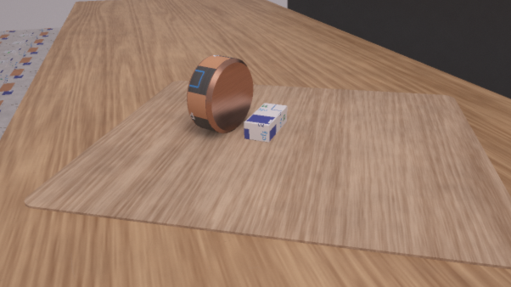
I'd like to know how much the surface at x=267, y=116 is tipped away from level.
about 0°
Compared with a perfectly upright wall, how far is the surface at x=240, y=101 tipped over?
about 0°
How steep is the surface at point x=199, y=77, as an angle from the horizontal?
about 50°
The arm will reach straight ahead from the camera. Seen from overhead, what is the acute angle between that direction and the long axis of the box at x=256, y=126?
about 21°
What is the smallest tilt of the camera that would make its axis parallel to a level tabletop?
about 25°
